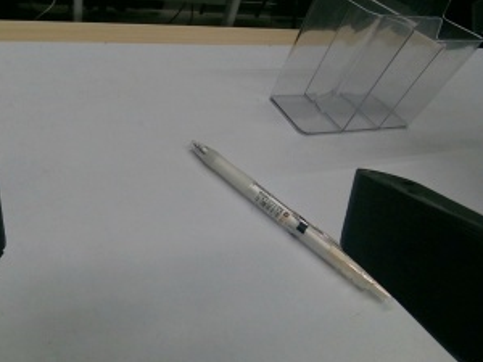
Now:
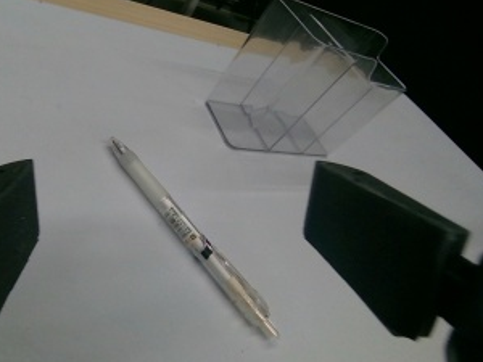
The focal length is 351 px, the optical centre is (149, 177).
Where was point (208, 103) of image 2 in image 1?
[272, 99]
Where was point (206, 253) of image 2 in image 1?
[302, 228]
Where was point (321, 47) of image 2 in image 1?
[375, 23]
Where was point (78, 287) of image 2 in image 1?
[192, 268]
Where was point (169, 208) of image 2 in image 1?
[258, 193]
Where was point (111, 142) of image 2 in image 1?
[193, 145]
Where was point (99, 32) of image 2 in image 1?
[160, 57]
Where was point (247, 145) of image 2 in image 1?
[319, 129]
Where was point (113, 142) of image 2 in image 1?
[194, 145]
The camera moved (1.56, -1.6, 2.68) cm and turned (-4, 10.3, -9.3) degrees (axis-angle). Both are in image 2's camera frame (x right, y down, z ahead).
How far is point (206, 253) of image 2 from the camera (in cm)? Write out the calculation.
Same point in image 1: (302, 228)
Lens distortion: small
With the camera's turn undone = (302, 228) rotated by (4, -10.3, 9.3) degrees = (223, 219)
Shift in y = 219 - 253 = -34 px
Pixels from centre = 219 - 177 = 42 px
Depth = (focal length · move down - pixels from centre · move ahead) / shift = (351 · (-1.6) - 42 · 2.68) / (-34) = (-561.6 - 112.56) / (-34) = -674.16 / (-34) = 19.8 cm
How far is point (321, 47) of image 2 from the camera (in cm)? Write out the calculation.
Same point in image 1: (375, 23)
Lens distortion: small
With the camera's turn undone = (375, 23) rotated by (4, -10.3, 9.3) degrees = (321, 41)
Shift in y = 41 - 47 = -6 px, too small to triangulate
Depth by eye ≈ 21.8 cm
